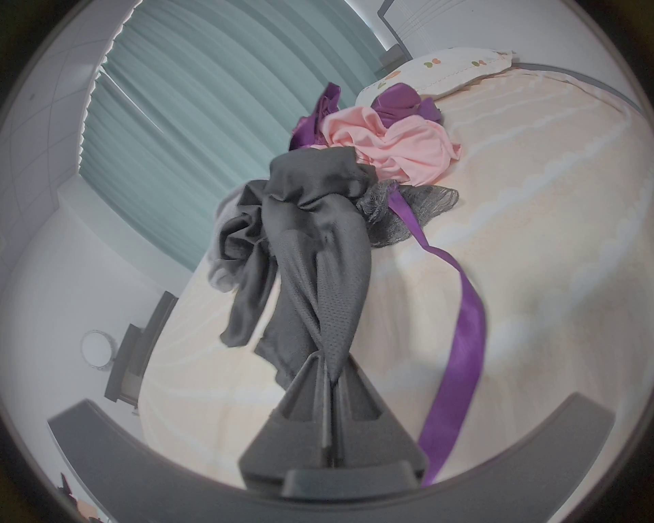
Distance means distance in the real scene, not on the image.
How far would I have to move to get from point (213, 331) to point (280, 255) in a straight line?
about 25.9cm
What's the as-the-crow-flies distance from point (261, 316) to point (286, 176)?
about 16.8cm
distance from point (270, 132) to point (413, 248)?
about 147.3cm
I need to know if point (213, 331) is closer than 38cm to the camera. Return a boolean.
true
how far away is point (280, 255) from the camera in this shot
about 13.4cm
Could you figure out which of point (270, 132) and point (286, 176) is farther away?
point (270, 132)
